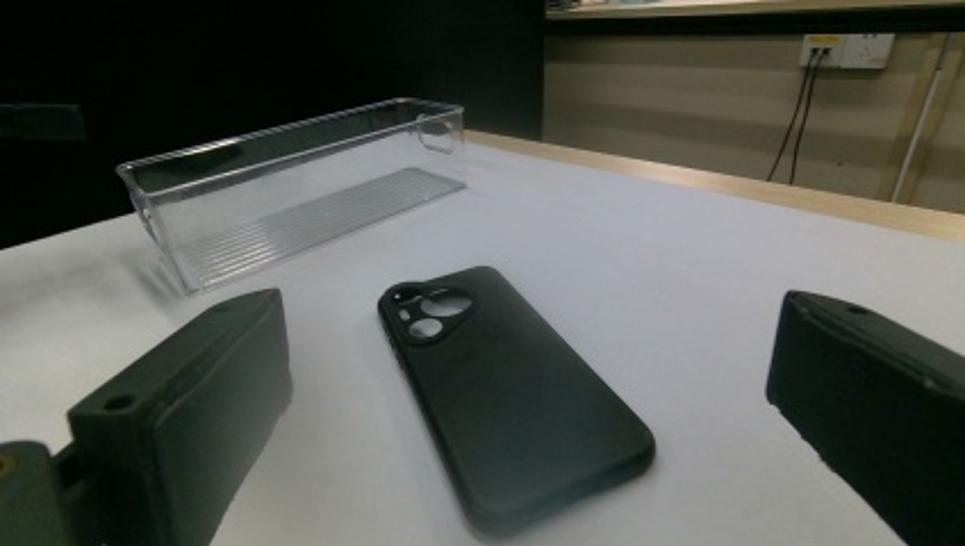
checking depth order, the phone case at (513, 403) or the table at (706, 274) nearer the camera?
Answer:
the phone case
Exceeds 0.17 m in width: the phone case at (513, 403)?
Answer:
no
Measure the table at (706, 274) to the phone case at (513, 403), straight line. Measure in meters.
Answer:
0.163 m
